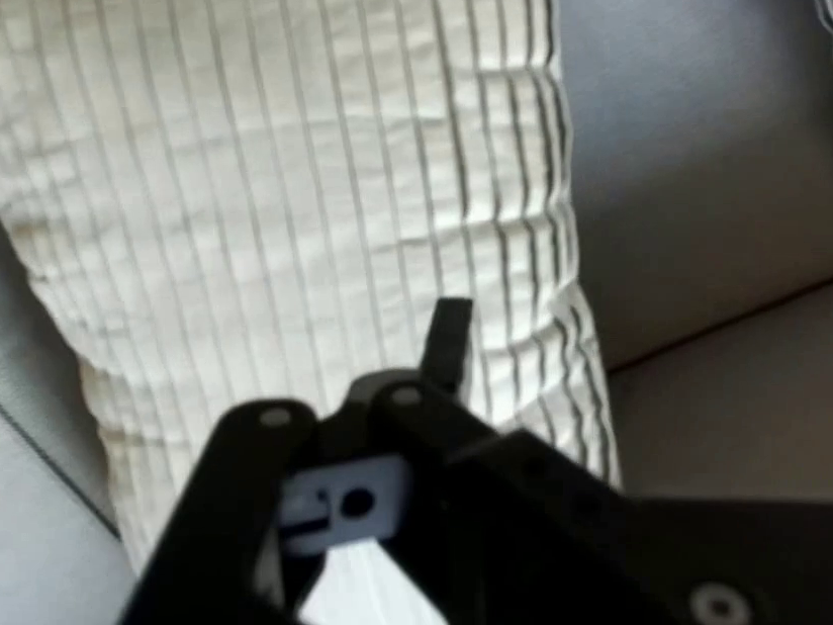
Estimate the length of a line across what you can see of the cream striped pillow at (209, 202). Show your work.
True size ≈ 22.5 cm
Edge pixels: (8, 229), (568, 155)
Size in pixels = √((568 − 8)² + (229 − 155)²) = 565 px
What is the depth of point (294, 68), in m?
0.252
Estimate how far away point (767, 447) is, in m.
0.389
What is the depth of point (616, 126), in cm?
42.3
